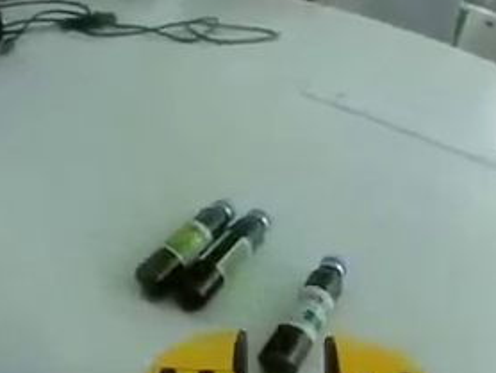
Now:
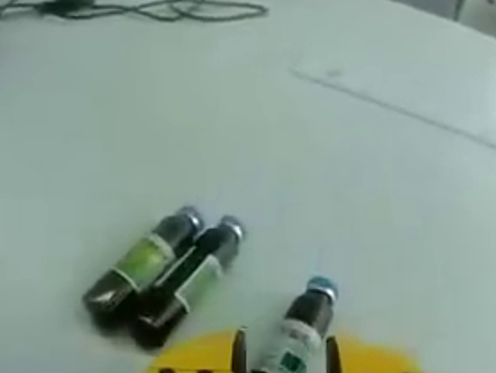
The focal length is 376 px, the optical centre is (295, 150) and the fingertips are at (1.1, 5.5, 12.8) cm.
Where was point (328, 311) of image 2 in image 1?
[341, 283]
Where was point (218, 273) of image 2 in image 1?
[249, 254]
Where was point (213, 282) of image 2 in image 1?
[244, 261]
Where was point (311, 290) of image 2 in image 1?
[326, 266]
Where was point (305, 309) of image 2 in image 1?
[323, 280]
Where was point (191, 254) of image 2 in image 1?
[227, 236]
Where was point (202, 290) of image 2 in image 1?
[235, 267]
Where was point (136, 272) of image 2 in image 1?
[183, 249]
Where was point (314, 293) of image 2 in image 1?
[329, 269]
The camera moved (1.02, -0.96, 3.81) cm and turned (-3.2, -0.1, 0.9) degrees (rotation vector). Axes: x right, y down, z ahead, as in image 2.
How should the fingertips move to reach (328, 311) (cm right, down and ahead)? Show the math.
In image 1: (341, 283)
Lens distortion: noticeable, but triangulation still works here
Corrected for the turn = (341, 283) rotated by (3.2, 0.1, -0.9) degrees = (343, 259)
Disparity in y = 259 - 311 = -52 px
Pixels from centre = 259 - 150 = 109 px
Depth = (focal length · move down - pixels from centre · move ahead) / disparity = (376 · (-0.96) - 109 · 3.81) / (-52) = (-360.96 - 415.29) / (-52) = -776.25 / (-52) = 14.9 cm
Right of the camera ≈ 1.4 cm
Down from the camera ≈ 6.8 cm
From the fingertips = (right, down, depth) - fingertips = (1.4, 6.8, 14.9) - (1.1, 5.5, 12.8) = (0.3, 1.3, 2.1) cm
Would closing now pinch that exact spot? no
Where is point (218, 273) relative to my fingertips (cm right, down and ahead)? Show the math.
In image 1: (249, 254)
Lens distortion: too large to triangulate
Depth ≈ 14.8 cm
Right of the camera ≈ -3.2 cm
Down from the camera ≈ 5.1 cm
From the fingertips = (right, down, depth) - fingertips = (-3.2, 5.1, 14.8) - (1.1, 5.5, 12.8) = (-4.3, -0.4, 2.0) cm
Would closing now pinch that exact spot? no
